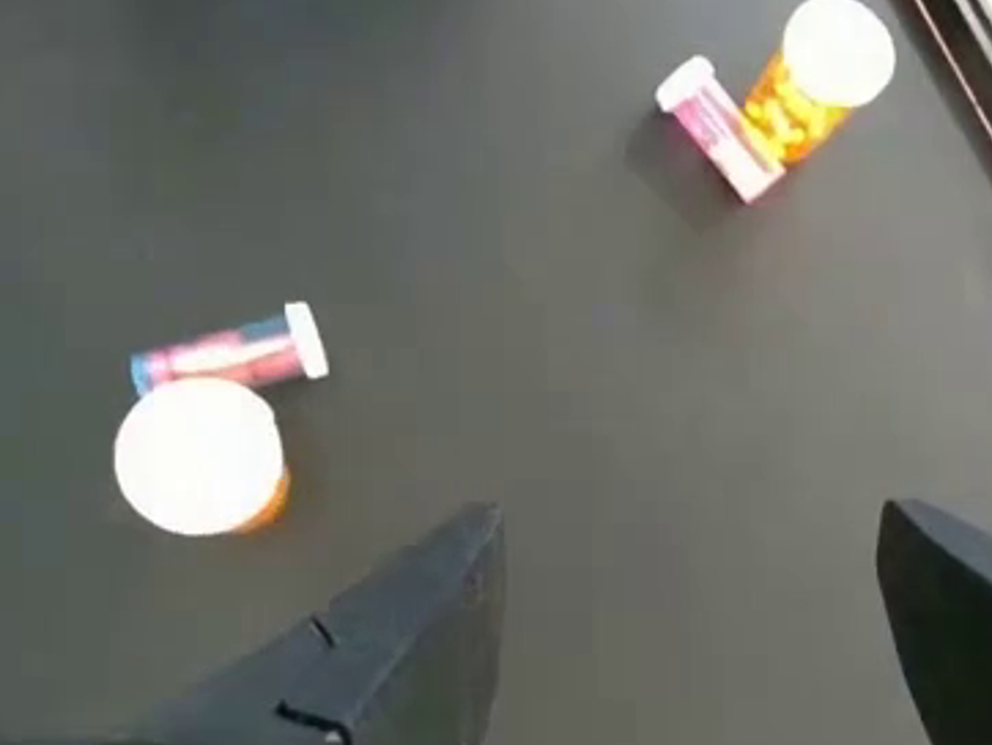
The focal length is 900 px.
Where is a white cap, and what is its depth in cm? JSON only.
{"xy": [201, 445], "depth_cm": 26.5}
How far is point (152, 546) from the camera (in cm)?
31.4
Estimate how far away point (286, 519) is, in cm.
32.7
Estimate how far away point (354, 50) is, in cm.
37.3
